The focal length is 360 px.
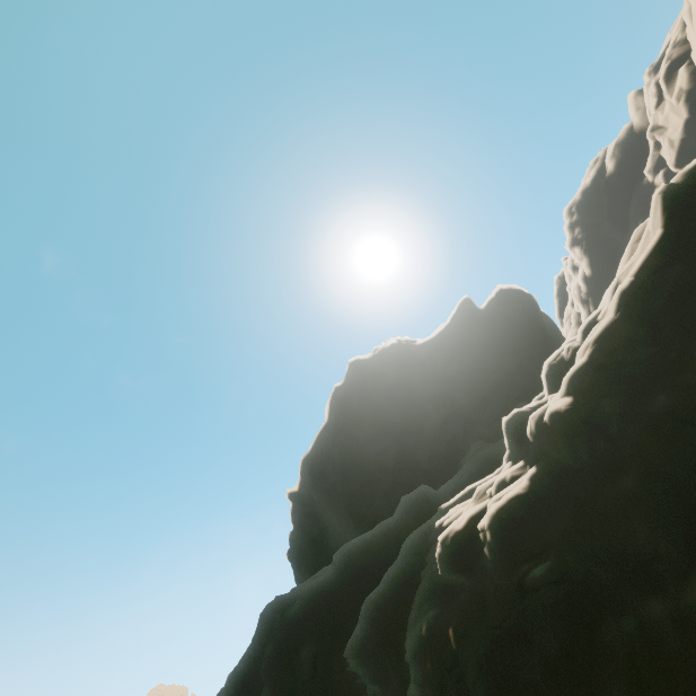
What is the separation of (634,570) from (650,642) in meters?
1.60

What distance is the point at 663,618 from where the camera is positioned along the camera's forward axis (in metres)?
7.62

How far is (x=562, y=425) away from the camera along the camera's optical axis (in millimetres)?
10063

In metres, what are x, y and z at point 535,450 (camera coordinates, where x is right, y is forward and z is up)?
(6.09, 11.63, -3.32)

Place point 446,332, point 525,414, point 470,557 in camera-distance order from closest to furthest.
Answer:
point 470,557 < point 525,414 < point 446,332

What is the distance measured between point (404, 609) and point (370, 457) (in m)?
24.9

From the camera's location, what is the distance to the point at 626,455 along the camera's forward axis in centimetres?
988

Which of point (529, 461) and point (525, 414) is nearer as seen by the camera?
point (529, 461)

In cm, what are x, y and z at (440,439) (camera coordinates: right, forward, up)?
(978, 3776, -957)

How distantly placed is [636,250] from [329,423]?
127 ft

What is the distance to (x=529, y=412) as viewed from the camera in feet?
44.0

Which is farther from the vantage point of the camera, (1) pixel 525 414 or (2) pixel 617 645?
(1) pixel 525 414

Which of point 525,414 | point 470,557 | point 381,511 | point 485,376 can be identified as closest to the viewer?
point 470,557

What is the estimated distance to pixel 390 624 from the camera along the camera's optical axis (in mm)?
14377

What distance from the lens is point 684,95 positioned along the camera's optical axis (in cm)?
5215

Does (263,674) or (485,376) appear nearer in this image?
(263,674)

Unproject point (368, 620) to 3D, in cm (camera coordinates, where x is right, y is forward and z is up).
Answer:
(88, 1501, -1129)

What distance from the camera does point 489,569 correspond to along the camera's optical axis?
10067 millimetres

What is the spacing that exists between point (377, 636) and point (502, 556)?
826 cm

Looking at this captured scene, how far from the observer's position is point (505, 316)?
4235cm

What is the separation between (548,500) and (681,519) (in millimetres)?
3114

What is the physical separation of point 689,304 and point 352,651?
58.0ft

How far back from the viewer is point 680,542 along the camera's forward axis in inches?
356
